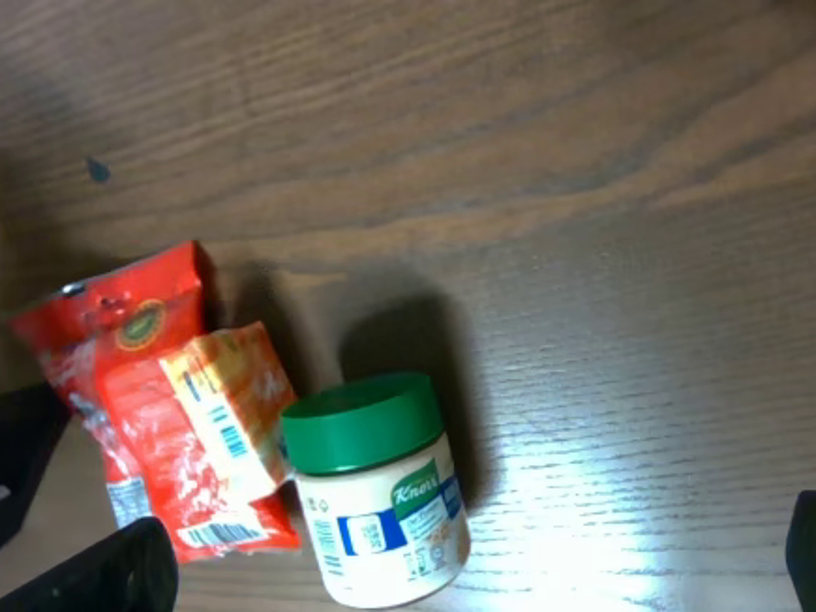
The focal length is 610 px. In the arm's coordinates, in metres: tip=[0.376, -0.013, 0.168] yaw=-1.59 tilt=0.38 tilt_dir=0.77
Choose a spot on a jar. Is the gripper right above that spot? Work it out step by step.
Jar: at (364, 432)
Where the gripper would land: (579, 352)
Offset right in the image ≈ -0.074 m
Offset up in the image ≈ -0.024 m
Image right, in the arm's axes = (cos(yaw), sin(yaw)) = (cos(-1.59), sin(-1.59)) = (-0.019, -1.000)
Image up, in the arm's axes = (-sin(yaw), cos(yaw)) = (1.000, -0.019)
Move = offset right × image right + offset up × image up = -0.074 × (-0.019, -1.000) + (-0.024) × (1.000, -0.019) = (-0.023, 0.074) m
New position = tip + move = (0.376, -0.013) + (-0.023, 0.074) = (0.353, 0.061) m
Length of the move = √((-0.023)² + 0.074²) = 0.077 m
Lined up (within 0.02 m)? 0.077 ≥ 0.02, so no
